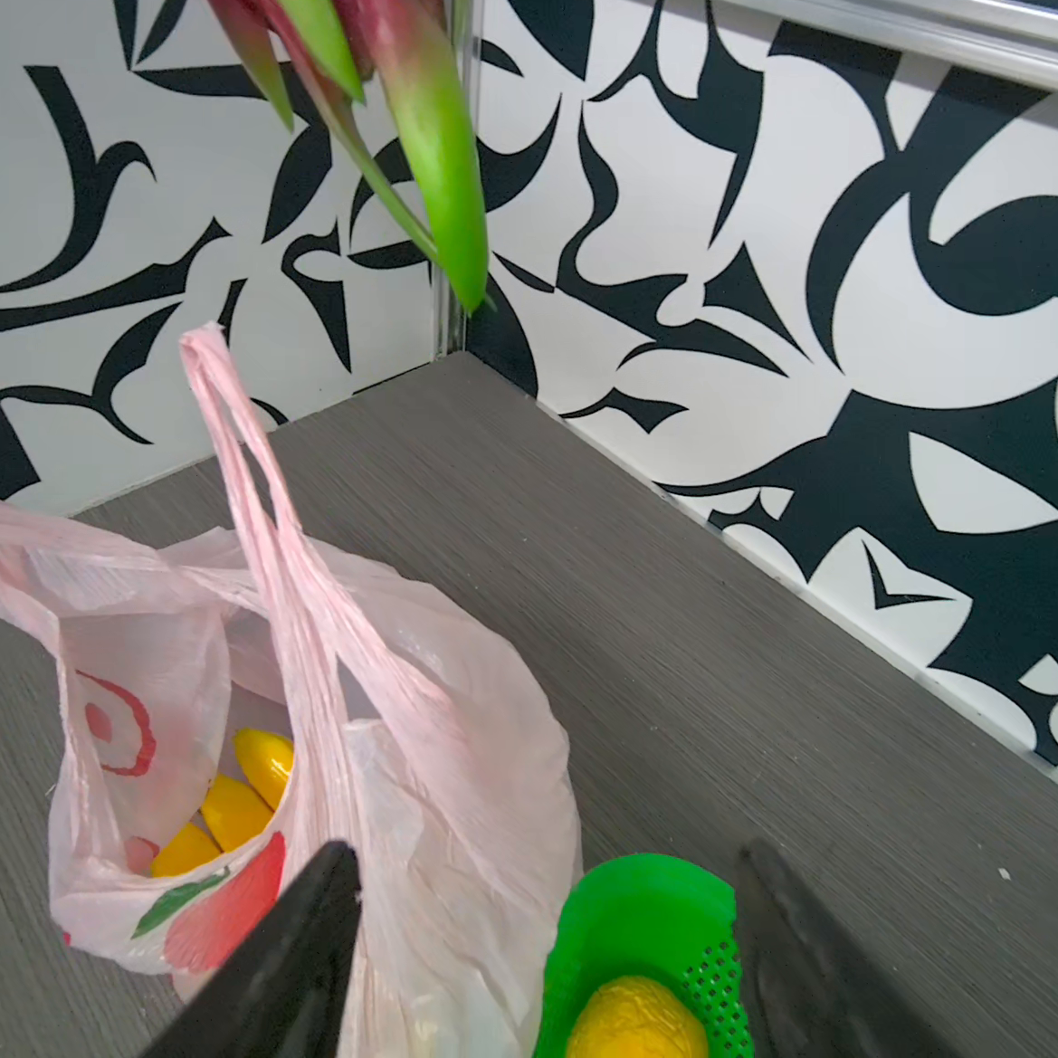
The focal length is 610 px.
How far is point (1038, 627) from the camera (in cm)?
49.1
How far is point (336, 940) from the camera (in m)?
0.082
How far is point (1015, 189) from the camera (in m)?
0.393
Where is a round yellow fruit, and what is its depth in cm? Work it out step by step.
Position in the image: (633, 1022)
Endpoints: (578, 1017), (693, 1017)
Span in the image = 693 - 578 = 115 px
Real span ≈ 5.7 cm
Depth = focal length × real span / span in the image = 610 × 5.7 / 115 = 30.2 cm
